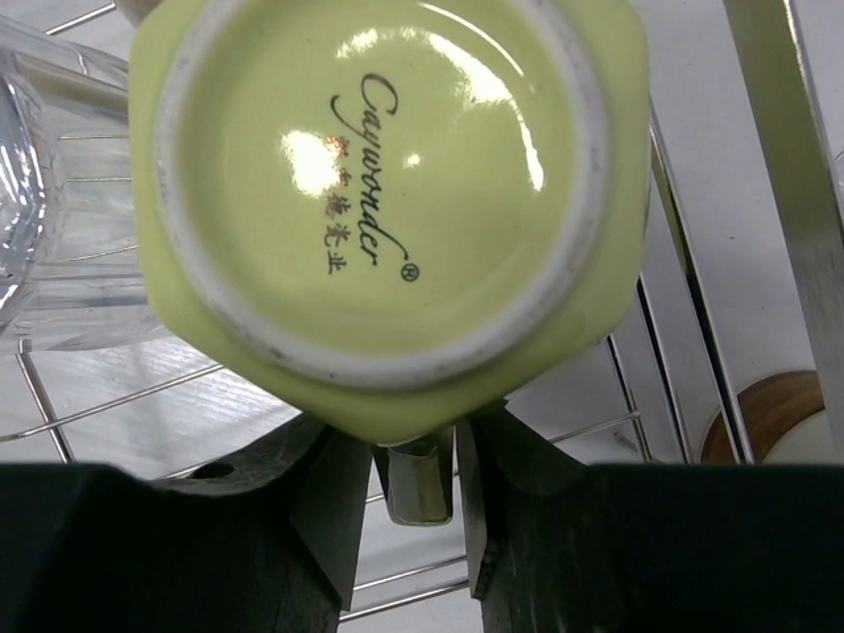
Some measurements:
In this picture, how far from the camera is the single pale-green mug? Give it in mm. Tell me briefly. The single pale-green mug has a depth from the camera of 58 mm.
